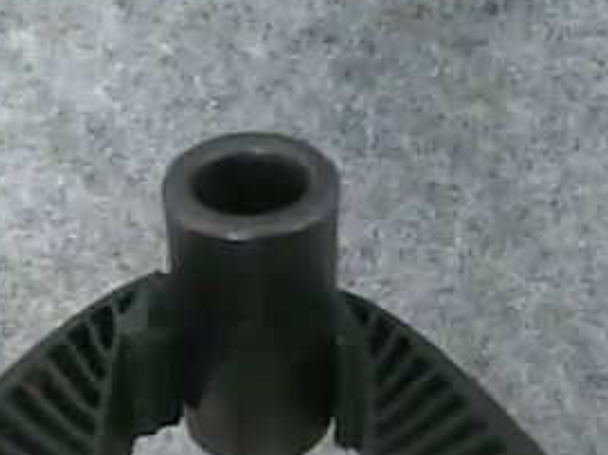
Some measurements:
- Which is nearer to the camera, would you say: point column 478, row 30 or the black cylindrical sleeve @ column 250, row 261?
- the black cylindrical sleeve @ column 250, row 261
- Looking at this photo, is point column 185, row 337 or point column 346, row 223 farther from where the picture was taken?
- point column 346, row 223
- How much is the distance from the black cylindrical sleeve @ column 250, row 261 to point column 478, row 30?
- 121 mm
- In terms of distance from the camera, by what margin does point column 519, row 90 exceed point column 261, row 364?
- 92 mm
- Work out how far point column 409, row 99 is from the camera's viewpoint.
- 214 mm
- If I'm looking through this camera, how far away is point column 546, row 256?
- 209 mm
